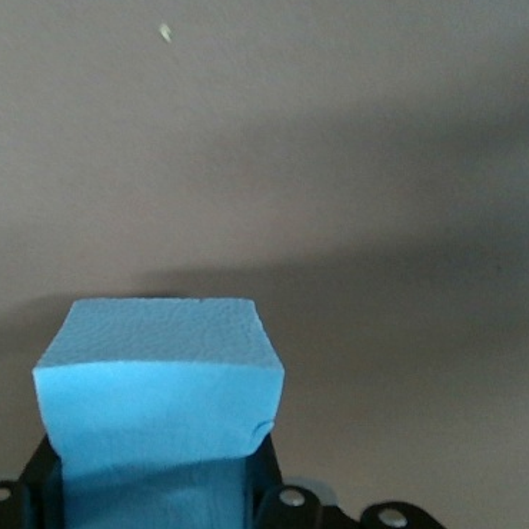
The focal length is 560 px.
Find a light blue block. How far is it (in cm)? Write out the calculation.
Location: (159, 391)
Opposite edges: (52, 443), (259, 443)
Apparent span = 259 - 52 = 207 px
True span ≈ 5.2 cm
Distance = focal length × true span / apparent span = 560 × 5.2 / 207 = 14.1 cm
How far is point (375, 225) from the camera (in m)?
0.24
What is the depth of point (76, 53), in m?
0.20
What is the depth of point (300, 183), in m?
0.23
